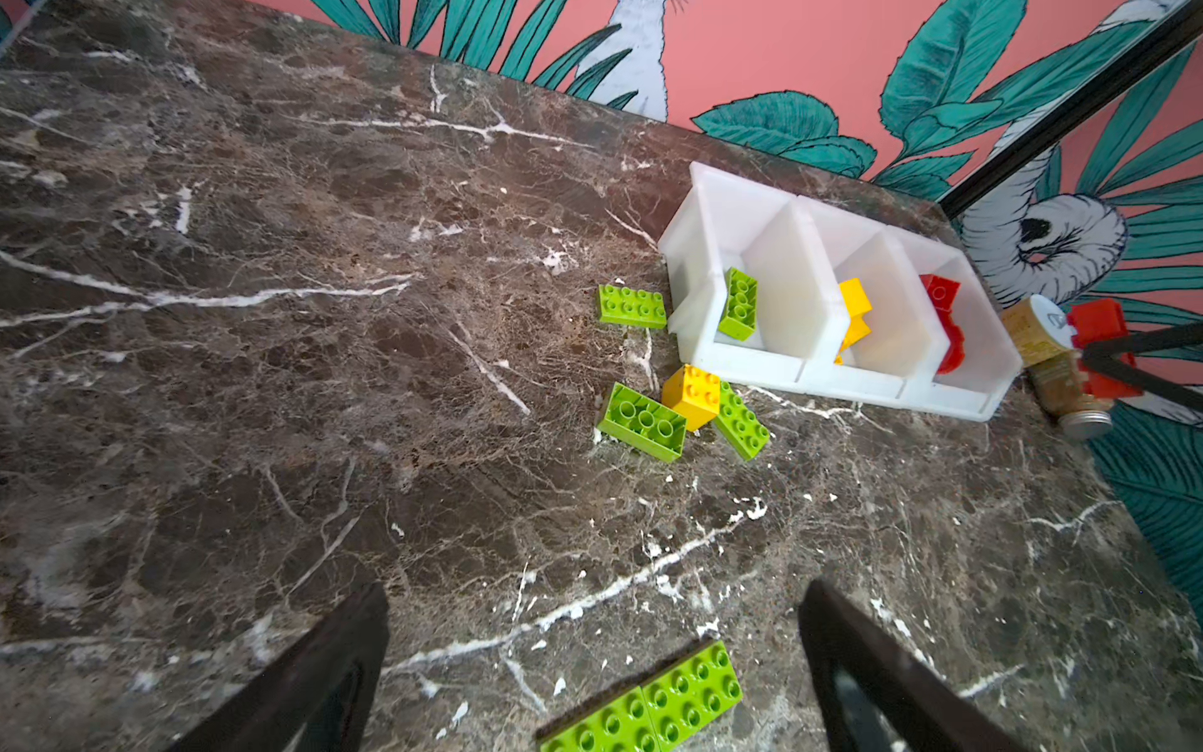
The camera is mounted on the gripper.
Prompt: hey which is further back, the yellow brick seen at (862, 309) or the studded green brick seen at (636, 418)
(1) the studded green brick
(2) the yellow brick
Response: 2

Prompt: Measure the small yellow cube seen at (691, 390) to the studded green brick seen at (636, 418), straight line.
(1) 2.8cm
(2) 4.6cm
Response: 2

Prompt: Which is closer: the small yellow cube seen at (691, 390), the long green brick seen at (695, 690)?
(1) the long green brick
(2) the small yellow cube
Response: 1

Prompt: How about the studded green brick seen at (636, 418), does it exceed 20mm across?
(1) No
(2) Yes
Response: 2

